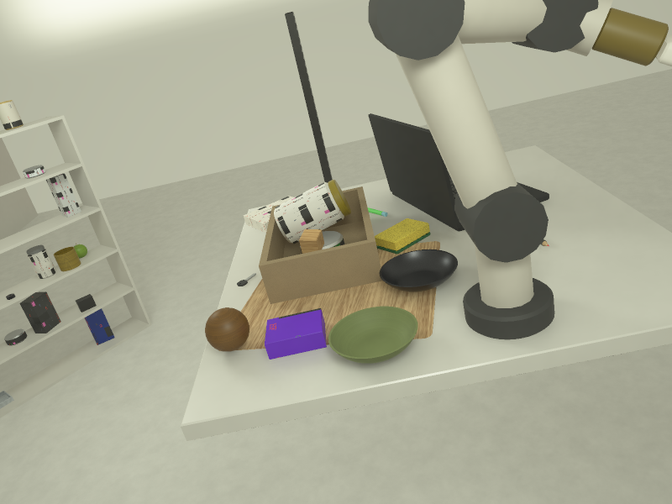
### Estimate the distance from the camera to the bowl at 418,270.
around 94.7cm

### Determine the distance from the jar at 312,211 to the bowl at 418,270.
around 24.8cm

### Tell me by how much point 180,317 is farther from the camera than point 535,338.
around 210.6cm

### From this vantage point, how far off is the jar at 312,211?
around 106.8cm

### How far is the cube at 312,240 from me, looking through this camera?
around 100.5cm

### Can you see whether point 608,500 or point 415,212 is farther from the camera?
point 608,500

